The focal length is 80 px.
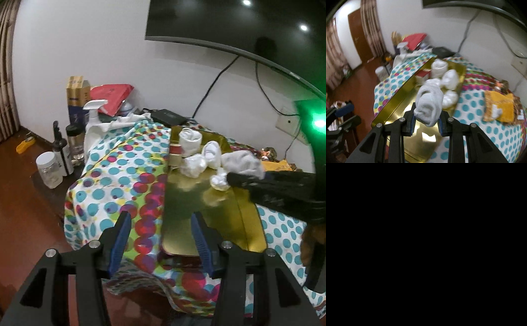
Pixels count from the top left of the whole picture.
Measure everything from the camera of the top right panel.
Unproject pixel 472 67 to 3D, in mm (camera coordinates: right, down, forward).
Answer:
(234, -89, 339)

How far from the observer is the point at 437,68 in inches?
10.28

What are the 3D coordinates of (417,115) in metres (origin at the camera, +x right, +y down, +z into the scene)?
(-0.011, 0.036, 0.085)

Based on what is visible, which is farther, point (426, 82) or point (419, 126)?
point (426, 82)

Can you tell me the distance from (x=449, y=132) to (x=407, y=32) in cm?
94.2

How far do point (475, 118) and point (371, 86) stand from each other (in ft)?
5.303

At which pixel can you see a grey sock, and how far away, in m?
(429, 104), 0.082 m

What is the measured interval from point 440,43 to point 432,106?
515mm

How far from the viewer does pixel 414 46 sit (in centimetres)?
49.9

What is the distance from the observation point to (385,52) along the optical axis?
2.192 metres

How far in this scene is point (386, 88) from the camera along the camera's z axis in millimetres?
287

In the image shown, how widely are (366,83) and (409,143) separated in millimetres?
1753

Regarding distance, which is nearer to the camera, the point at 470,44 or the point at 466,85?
the point at 466,85

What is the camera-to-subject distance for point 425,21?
441 mm

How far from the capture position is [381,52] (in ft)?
6.851

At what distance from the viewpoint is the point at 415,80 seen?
0.853ft

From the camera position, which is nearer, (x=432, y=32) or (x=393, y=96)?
(x=393, y=96)

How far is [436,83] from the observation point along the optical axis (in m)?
0.234
